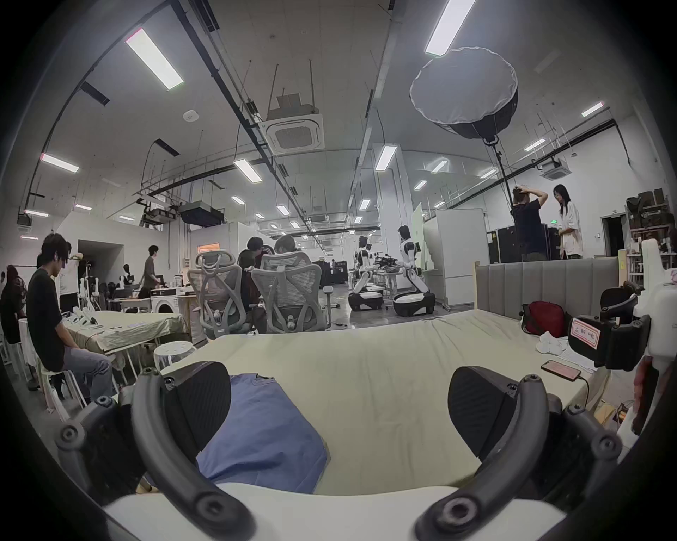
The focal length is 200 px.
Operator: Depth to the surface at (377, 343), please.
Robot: The z-distance from the camera to the surface at (377, 343) is 1.01 m.
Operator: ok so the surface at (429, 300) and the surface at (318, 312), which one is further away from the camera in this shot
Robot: Of the surface at (429, 300) and the surface at (318, 312), the camera is farther from the surface at (429, 300).
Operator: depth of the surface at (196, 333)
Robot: Along the camera's viewing axis, the surface at (196, 333) is 2.15 m out.
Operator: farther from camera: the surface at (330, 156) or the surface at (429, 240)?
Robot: Of the surface at (330, 156) and the surface at (429, 240), the one farther from the camera is the surface at (330, 156).
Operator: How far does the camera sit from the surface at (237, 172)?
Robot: The camera depth at the surface at (237, 172) is 6.37 m.
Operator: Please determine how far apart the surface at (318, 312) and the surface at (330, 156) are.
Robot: Between the surface at (318, 312) and the surface at (330, 156), the distance is 6.64 m.
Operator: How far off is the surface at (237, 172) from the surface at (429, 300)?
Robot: As the crow flies, the surface at (429, 300) to the surface at (237, 172) is 7.54 m.
